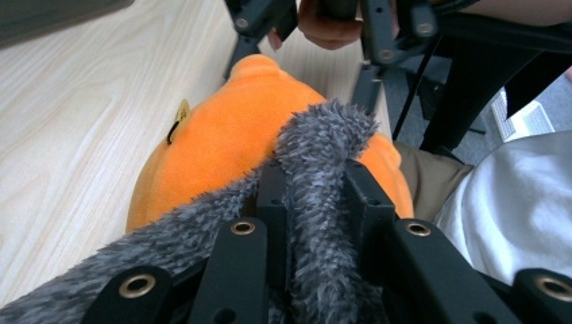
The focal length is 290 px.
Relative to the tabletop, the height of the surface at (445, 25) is forty-two millimetres.
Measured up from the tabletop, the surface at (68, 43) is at zero millimetres.
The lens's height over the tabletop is one hundred seventy-seven millimetres.
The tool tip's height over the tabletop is eighty-four millimetres.
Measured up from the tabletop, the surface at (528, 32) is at forty-seven millimetres.
